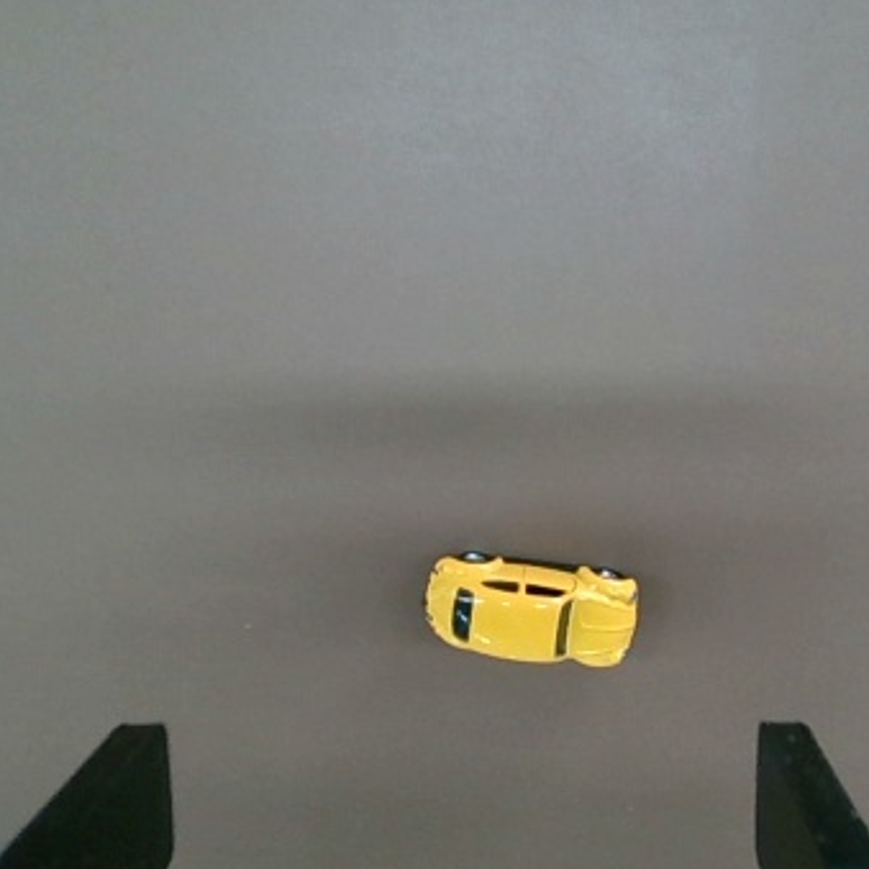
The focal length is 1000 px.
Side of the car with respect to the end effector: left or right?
I'd say right.

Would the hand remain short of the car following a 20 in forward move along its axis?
no

